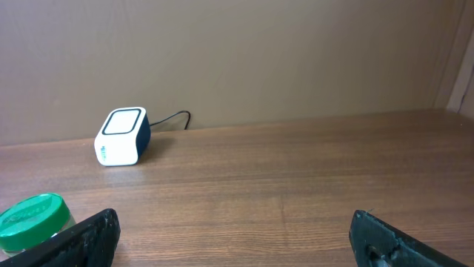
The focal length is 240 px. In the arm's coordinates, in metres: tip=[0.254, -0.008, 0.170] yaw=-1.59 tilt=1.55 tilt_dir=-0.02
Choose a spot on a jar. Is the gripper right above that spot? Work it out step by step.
Jar: at (38, 217)
Where the gripper would land: below the picture
Error right in the picture ~ -0.219 m
Error up in the picture ~ 0.118 m
Picture right, in the arm's axes = (cos(yaw), sin(yaw)) = (cos(-1.59), sin(-1.59)) = (-0.019, -1.000)
Picture up, in the arm's axes = (-sin(yaw), cos(yaw)) = (1.000, -0.019)
Move = error right * picture right + error up * picture up = -0.219 * (-0.019, -1.000) + 0.118 * (1.000, -0.019) = (0.122, 0.217) m
Target = tip + move = (0.254, -0.008) + (0.122, 0.217) = (0.376, 0.209) m
Distance to move = sqrt(0.122**2 + 0.217**2) = 0.249 m
Lined up (within 0.02 m)? 0.249 >= 0.02, so no
